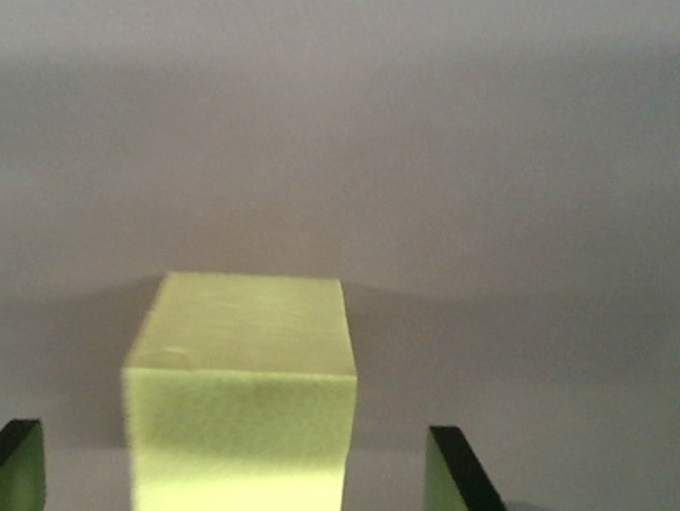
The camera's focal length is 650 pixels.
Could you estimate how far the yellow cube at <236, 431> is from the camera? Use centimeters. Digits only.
17.0
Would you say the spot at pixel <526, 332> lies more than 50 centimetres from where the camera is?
No
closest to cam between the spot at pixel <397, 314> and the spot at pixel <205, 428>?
spot at pixel <205, 428>
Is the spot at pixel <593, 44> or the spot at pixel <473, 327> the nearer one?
spot at pixel <593, 44>
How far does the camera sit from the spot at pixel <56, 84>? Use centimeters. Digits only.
18.5
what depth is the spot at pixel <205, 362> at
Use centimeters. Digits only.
16.9
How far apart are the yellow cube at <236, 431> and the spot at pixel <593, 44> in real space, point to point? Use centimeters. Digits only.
14.8
